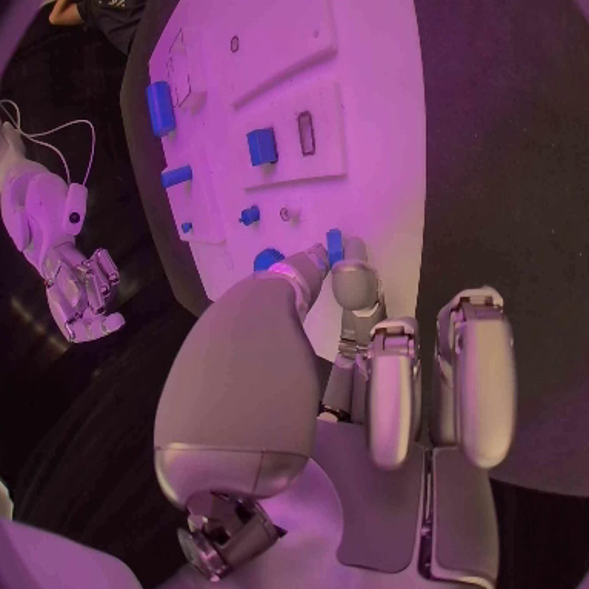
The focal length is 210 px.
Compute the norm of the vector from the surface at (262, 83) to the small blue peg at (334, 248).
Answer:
0.120 metres.
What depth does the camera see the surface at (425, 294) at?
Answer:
0.137 metres.
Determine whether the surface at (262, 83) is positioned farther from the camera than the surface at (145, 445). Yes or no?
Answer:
No.
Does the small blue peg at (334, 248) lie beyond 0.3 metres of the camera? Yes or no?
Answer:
No.
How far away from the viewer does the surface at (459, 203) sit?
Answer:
0.098 metres.
